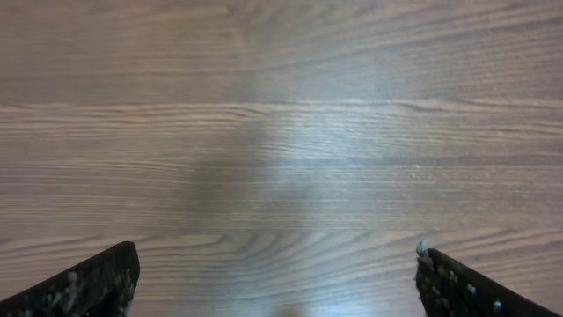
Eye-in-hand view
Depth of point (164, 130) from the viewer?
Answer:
From the lens, point (164, 130) is about 0.352 m away.
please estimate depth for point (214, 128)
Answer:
The estimated depth of point (214, 128) from the camera is 0.352 m.
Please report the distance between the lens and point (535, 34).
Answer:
The distance from the camera to point (535, 34) is 0.355 m.
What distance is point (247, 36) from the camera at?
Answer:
The range from the camera to point (247, 36) is 0.353 m.
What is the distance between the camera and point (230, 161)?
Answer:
The camera is separated from point (230, 161) by 0.352 m.
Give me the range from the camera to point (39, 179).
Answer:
Seen from the camera, point (39, 179) lies at a depth of 0.351 m.
